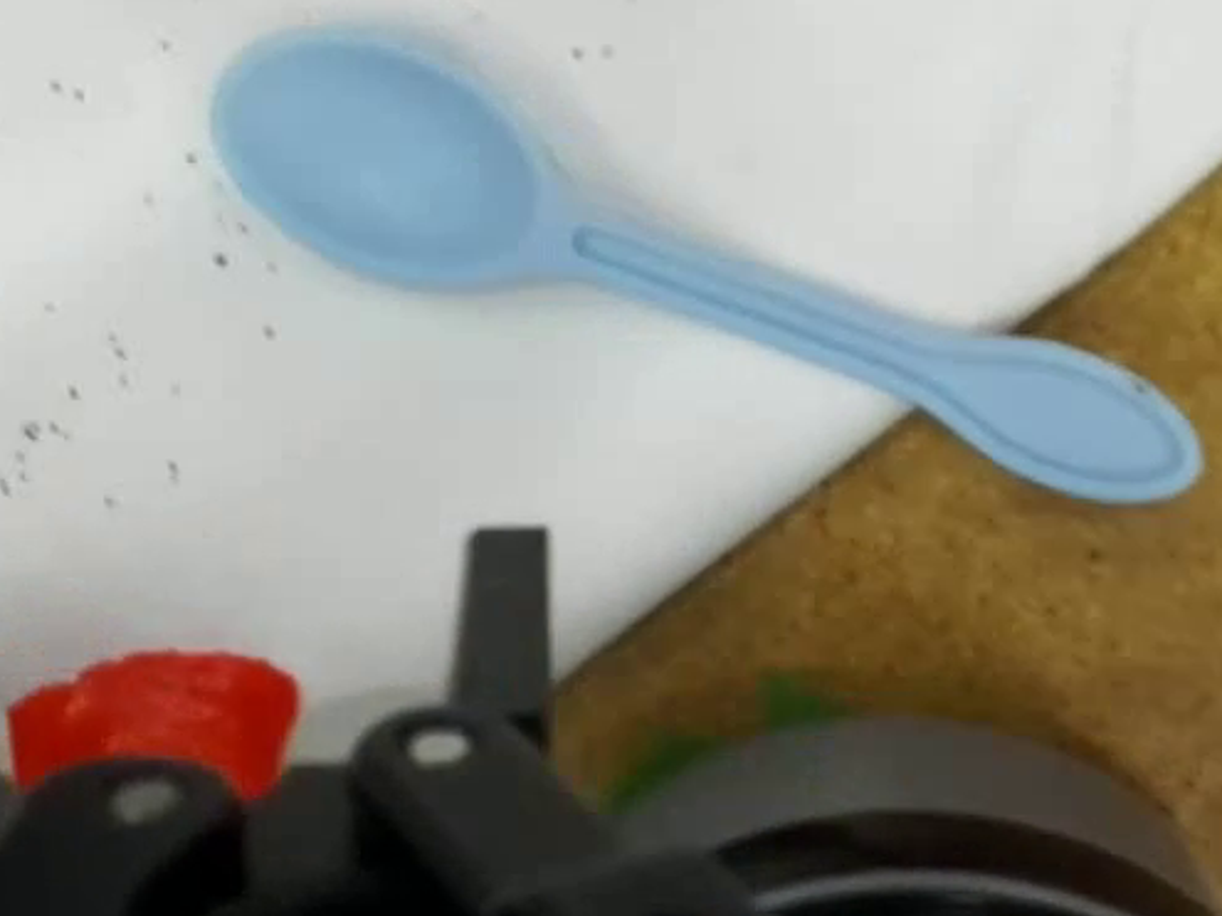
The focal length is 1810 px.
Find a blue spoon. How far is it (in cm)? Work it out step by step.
Position in the image: (403, 164)
Opposite edges: (218, 79), (1131, 505)
Apparent span = sqrt((1131 - 218)**2 + (505 - 79)**2) = 1007 px
Real span ~ 14.2 cm
Depth = focal length * real span / apparent span = 1810 * 14.2 / 1007 = 25.5 cm
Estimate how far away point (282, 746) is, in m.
0.285
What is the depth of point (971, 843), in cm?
24.0
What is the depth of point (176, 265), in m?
0.269
